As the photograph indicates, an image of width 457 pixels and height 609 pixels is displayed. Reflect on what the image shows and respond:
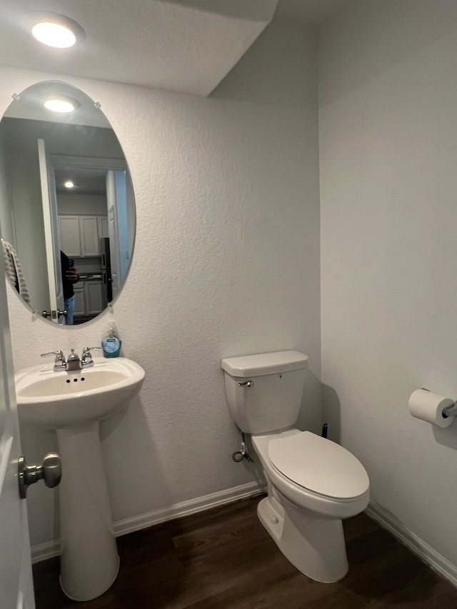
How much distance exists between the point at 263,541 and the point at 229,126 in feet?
6.45

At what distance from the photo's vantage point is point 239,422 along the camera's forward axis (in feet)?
6.15

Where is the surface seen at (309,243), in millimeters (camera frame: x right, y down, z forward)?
(452, -342, 2111)

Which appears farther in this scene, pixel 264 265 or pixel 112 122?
pixel 264 265

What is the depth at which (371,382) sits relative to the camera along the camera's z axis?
1854 mm

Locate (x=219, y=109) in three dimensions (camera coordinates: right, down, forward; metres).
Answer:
(-0.04, -0.94, 1.83)

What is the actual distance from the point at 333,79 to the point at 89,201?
4.50 ft

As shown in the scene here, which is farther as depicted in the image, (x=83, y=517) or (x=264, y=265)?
(x=264, y=265)

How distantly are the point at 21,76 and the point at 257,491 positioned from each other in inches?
88.1

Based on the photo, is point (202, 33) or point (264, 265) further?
point (264, 265)

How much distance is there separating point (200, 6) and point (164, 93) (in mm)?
609

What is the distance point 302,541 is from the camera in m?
1.56

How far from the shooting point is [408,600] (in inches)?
55.9

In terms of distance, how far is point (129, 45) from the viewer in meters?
1.32

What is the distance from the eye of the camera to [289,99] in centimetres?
198

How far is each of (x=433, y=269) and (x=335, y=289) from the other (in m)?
0.60

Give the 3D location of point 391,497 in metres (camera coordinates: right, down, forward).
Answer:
(0.76, 0.91, 1.77)

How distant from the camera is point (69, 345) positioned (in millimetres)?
1647

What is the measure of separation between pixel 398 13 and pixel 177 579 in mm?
2487

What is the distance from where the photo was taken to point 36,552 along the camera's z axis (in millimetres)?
1636

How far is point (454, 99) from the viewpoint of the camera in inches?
53.9
